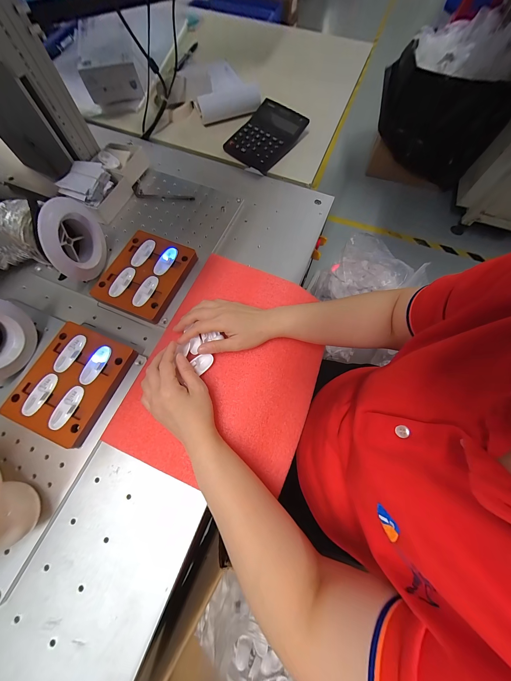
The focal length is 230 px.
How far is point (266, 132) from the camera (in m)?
0.516
